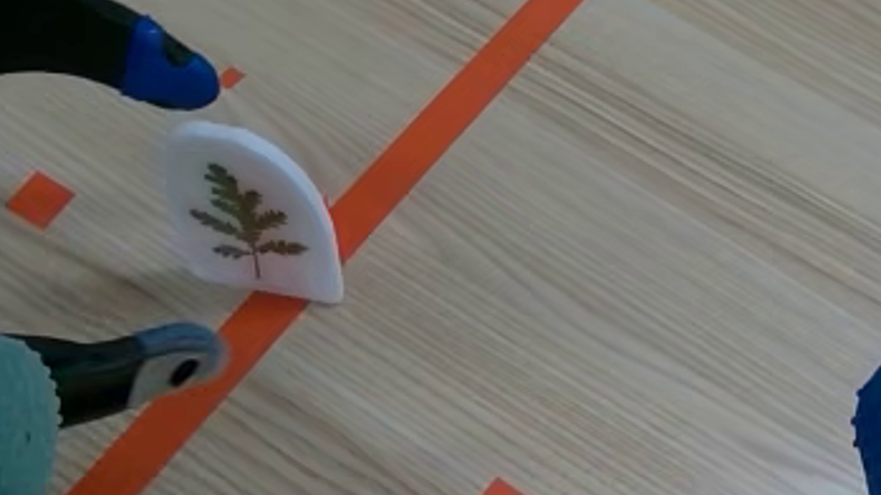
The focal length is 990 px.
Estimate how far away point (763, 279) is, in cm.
39.6
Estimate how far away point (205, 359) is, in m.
0.298
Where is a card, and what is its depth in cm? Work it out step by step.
Pixel: (248, 215)
Endpoints: (166, 194), (332, 226)
Size in the image = √((332 − 166)² + (226 − 194)²) = 169 px
Actual size ≈ 5.5 cm
Depth = focal length × actual size ÷ size in the image = 990 × 5.5 ÷ 169 = 32.2 cm
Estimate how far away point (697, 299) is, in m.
0.388
